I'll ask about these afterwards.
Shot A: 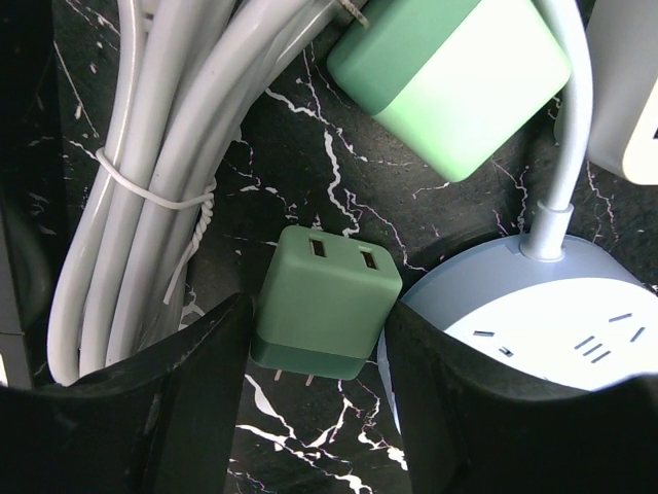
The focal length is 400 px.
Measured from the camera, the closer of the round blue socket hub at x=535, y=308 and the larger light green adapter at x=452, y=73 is the larger light green adapter.
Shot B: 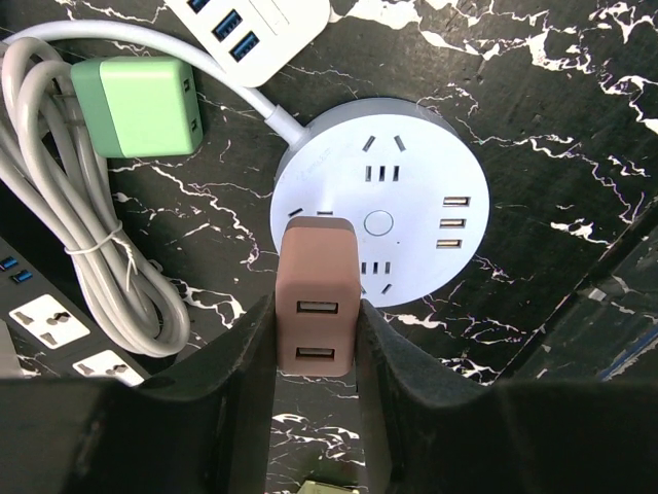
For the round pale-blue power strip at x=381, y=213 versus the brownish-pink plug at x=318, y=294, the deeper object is the round pale-blue power strip.
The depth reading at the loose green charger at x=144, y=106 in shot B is seventeen centimetres.
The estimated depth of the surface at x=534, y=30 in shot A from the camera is nine centimetres.
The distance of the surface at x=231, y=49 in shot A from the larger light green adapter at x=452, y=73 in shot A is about five centimetres.
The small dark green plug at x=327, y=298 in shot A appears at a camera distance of twelve centimetres.
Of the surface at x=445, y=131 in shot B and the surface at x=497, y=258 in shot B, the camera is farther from the surface at x=497, y=258 in shot B.
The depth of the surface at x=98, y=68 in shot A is eleven centimetres.
